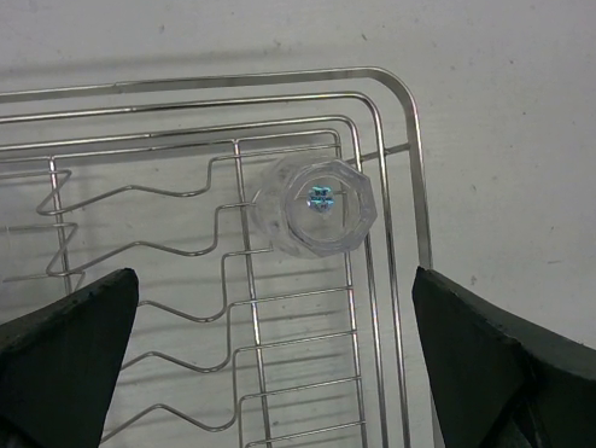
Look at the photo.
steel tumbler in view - N.
the rack tumbler at pixel 316,207 → the spot at 171,169 length - 12.9 centimeters.
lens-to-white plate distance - White plate not visible.
lens-to-spot at 302,138 distance - 31.9 centimeters.
